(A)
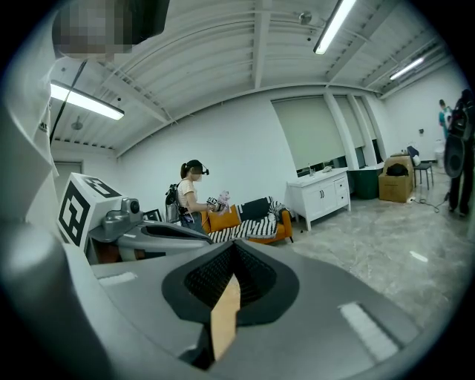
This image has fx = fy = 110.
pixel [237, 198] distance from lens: 7 feet
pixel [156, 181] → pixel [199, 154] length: 4 feet
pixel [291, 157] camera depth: 7 feet
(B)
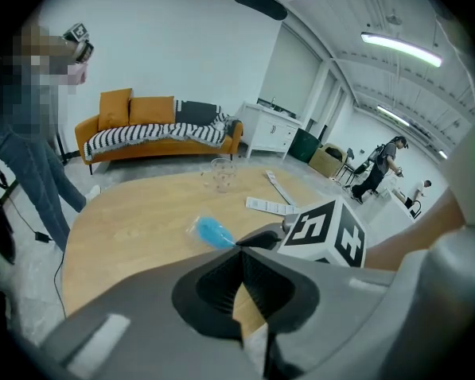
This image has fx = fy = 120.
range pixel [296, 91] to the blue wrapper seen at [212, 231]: 11 feet
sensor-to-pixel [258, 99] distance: 6 feet
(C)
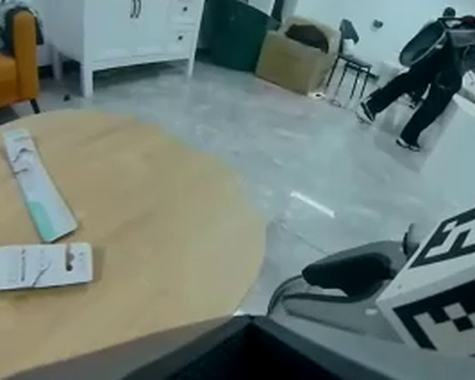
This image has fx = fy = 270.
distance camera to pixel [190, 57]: 7 feet
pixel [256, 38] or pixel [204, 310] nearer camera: Pixel [204, 310]
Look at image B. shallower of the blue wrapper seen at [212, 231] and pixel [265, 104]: The blue wrapper seen at [212, 231]
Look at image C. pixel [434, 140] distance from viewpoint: 6 feet
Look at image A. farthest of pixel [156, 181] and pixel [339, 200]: Pixel [156, 181]
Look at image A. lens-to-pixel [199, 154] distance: 7 feet
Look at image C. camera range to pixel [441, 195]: 5 feet
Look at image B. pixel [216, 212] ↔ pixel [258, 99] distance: 8 feet
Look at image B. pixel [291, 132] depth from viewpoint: 6 feet
